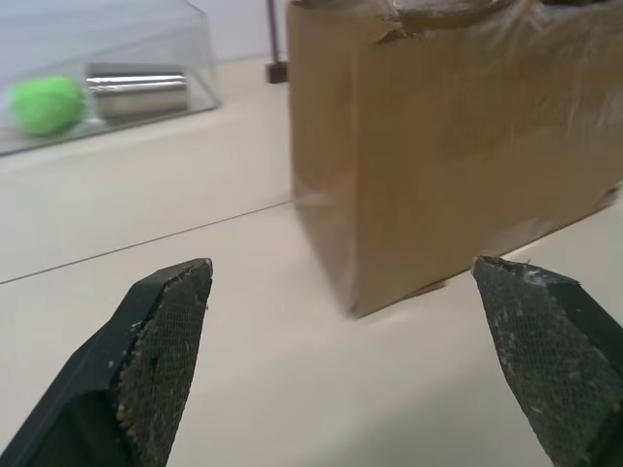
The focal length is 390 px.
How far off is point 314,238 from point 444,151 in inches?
3.78

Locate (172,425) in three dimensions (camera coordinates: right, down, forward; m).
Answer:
(-0.027, 0.037, 0.074)

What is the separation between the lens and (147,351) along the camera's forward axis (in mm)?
65

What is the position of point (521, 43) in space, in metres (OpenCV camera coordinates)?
(0.081, -0.073, 0.145)

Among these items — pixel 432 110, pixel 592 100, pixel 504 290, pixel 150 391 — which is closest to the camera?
pixel 150 391

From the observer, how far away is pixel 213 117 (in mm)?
413

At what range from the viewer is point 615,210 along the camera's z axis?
0.803 feet

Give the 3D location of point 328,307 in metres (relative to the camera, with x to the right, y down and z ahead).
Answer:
(0.009, 0.038, 0.197)

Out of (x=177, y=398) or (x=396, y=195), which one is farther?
(x=396, y=195)

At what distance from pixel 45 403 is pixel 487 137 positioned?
0.169 m

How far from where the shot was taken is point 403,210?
160 millimetres

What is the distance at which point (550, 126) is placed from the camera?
177 millimetres

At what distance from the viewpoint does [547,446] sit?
0.072 m

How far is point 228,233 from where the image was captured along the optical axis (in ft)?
0.825

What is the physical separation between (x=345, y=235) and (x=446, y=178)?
0.049m

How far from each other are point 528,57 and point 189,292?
0.505ft

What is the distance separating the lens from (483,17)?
0.432 feet

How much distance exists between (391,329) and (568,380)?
0.120m

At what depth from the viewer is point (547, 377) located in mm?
71

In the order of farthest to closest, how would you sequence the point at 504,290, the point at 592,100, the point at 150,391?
the point at 592,100, the point at 504,290, the point at 150,391

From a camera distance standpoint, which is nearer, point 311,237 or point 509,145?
point 509,145

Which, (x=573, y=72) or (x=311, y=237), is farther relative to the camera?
(x=311, y=237)

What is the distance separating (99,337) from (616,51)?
227mm
